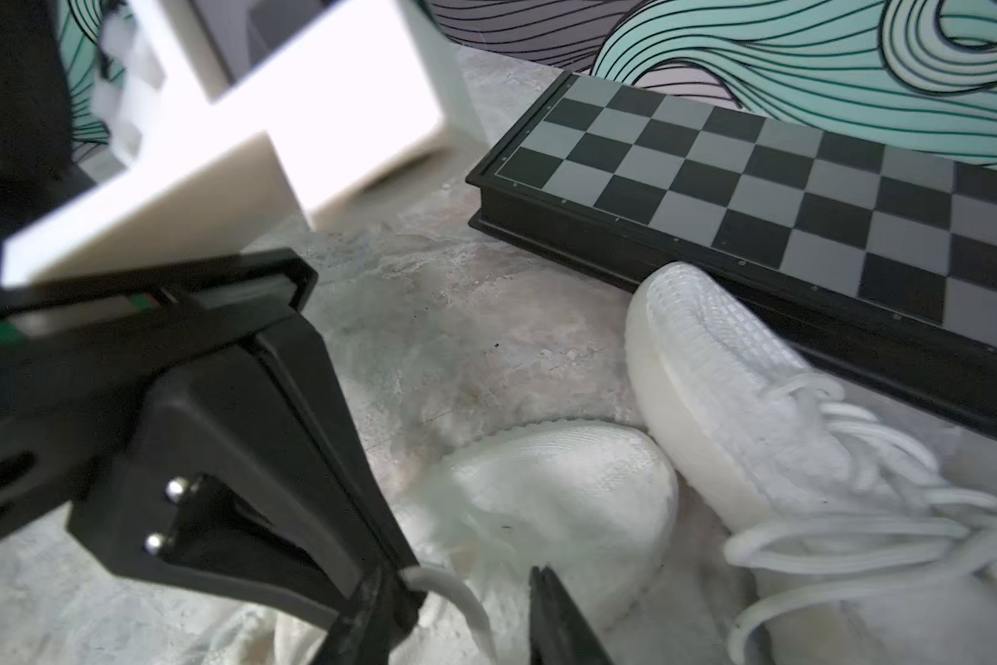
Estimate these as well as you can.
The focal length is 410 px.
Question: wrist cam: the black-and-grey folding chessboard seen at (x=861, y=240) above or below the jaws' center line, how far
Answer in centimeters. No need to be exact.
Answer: 4 up

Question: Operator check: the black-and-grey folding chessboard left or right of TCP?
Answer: right

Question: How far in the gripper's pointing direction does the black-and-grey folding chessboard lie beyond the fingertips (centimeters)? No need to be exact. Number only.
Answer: 17

